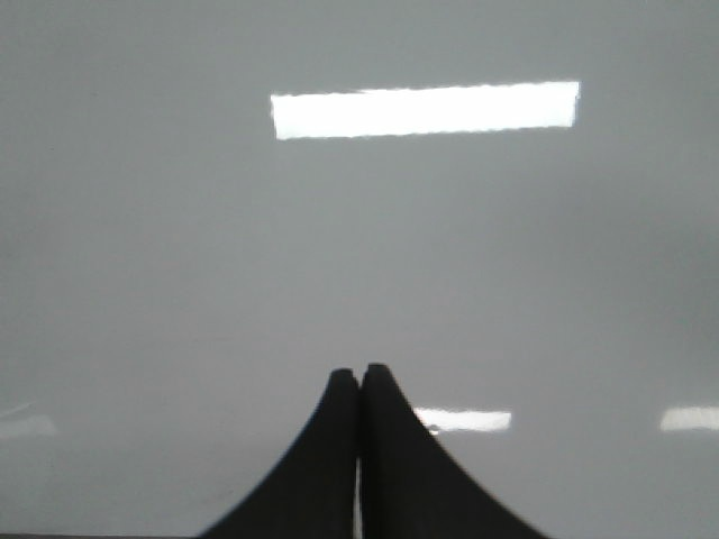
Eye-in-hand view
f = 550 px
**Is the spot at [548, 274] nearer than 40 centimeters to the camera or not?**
yes

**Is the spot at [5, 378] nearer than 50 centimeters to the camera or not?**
yes

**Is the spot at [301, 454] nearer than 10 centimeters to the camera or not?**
yes

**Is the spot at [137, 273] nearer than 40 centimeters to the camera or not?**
yes

